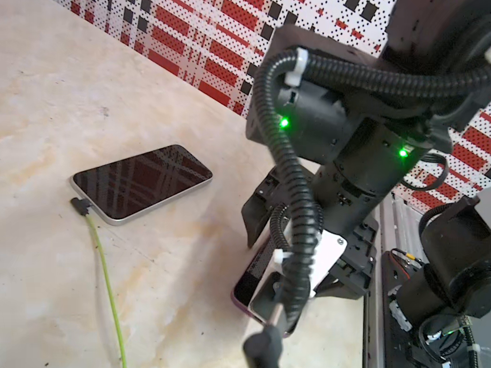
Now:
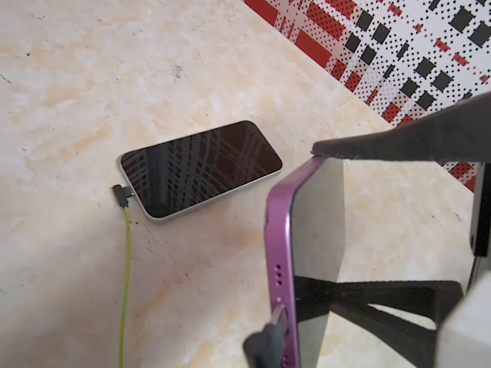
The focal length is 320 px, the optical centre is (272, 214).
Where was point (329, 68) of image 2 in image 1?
[231, 107]
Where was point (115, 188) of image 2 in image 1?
[73, 201]
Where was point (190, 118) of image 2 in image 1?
[126, 146]
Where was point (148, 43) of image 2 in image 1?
[72, 90]
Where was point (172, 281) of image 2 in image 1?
[141, 266]
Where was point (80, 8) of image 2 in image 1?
[0, 62]
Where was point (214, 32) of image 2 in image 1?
[130, 81]
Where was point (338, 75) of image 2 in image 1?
[239, 112]
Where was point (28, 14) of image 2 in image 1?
out of view
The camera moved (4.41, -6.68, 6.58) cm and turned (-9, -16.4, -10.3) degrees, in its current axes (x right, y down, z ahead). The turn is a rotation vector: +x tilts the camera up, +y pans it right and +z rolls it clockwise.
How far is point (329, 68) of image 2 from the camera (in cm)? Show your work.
Same point in image 1: (231, 107)
Lens distortion: small, but non-square pixels can throw off triangulation
Depth by eye ≈ 54.4 cm
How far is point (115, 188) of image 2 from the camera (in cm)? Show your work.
Same point in image 1: (73, 201)
Lens distortion: small
With the camera's turn undone = (73, 201) rotated by (9, 16.4, 10.3) degrees = (189, 130)
Shift in x = 189 - 115 = 74 px
Pixels from centre = 189 - 272 = -83 px
Depth = (focal length · move right - pixels from centre · move ahead) / shift = (320 · 4.41 - (-83) · 6.58) / 74 = (1411.2 - (-546.14)) / 74 = 1957.34 / 74 = 26.5 cm
